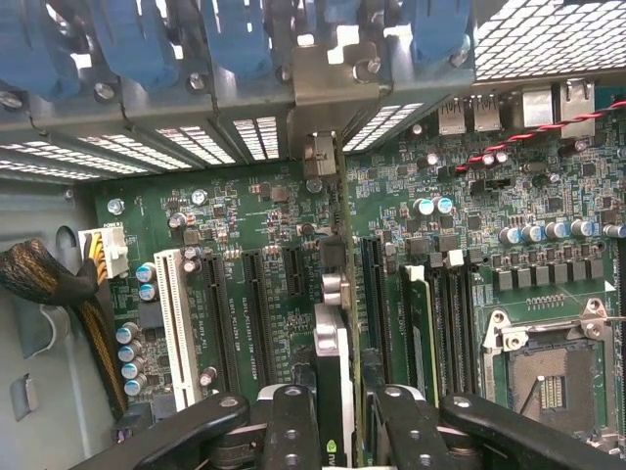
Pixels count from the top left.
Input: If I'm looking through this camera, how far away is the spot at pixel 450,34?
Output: About 7.9 centimetres from the camera.
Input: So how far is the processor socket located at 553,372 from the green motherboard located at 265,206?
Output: 18.4 centimetres
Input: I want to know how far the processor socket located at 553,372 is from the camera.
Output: Maybe 21.3 centimetres.
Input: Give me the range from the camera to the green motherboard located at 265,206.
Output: Maybe 19.8 centimetres.
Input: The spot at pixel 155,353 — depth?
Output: 19.9 centimetres from the camera.
